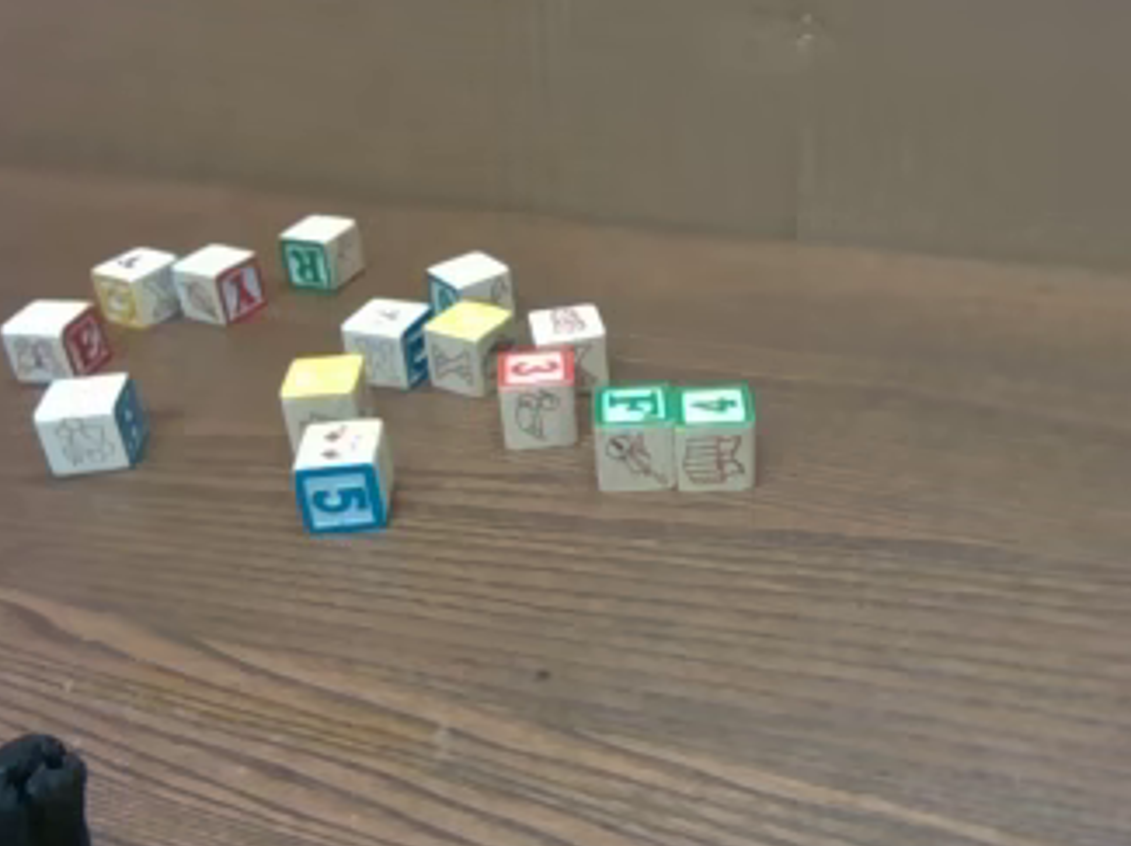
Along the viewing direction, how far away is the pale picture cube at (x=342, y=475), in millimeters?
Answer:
411 millimeters
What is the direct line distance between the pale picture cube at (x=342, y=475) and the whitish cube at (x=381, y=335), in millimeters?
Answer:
103 millimeters
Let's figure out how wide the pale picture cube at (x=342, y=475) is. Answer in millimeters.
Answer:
35 millimeters
